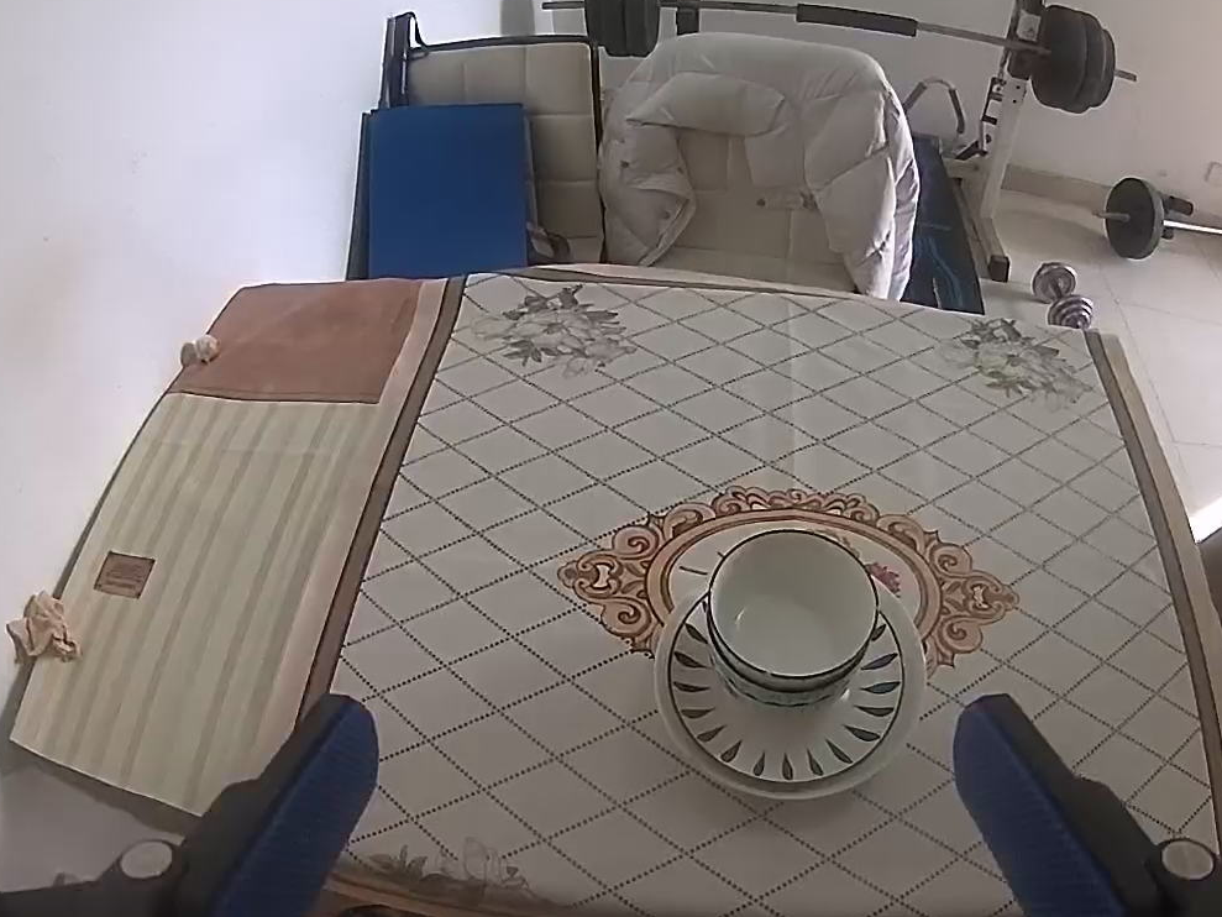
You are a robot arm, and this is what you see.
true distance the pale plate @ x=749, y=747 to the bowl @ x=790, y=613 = 0.11m
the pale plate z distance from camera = 0.55m
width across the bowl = 0.12m
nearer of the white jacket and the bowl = The bowl
